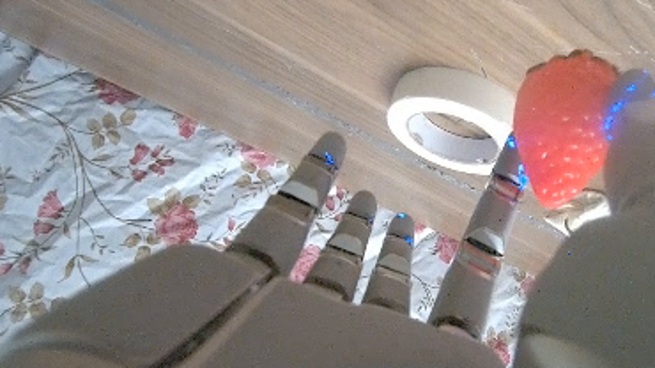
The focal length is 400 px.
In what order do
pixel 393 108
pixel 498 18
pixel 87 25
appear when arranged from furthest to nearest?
pixel 87 25, pixel 393 108, pixel 498 18

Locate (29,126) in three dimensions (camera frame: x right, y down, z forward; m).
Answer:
(-0.381, -0.067, 0.655)

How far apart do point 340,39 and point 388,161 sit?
20.8cm

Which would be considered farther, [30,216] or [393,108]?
[30,216]

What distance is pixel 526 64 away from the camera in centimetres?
22.8

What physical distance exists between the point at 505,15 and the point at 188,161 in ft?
1.816

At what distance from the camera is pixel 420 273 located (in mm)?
694

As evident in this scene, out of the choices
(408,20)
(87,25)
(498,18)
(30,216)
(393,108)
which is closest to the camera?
(498,18)

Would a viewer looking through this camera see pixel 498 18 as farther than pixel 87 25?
No

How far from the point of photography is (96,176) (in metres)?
0.653

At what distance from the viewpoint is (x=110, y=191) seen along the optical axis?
65.1 cm

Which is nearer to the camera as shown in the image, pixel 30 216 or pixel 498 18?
pixel 498 18

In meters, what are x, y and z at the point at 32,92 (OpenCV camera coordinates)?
(-0.379, -0.109, 0.662)

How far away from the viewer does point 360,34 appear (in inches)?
11.09

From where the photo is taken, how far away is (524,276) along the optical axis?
2.372 ft

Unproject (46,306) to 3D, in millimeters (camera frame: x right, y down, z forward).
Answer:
(-352, 153, 619)

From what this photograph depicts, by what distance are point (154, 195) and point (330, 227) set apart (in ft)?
0.832

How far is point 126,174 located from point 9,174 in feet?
0.416

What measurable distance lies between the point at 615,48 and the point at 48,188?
0.689 metres

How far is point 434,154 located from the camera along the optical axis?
1.134 feet

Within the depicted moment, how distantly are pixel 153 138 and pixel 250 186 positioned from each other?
14.5cm

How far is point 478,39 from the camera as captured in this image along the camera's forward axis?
0.230 meters

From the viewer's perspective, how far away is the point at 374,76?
0.321 m
